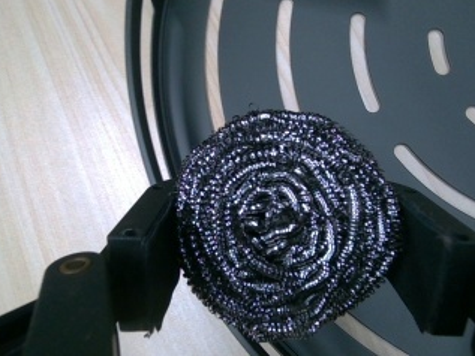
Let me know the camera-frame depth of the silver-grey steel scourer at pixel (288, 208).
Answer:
76 mm
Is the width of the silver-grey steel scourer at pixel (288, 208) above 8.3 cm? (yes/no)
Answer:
No
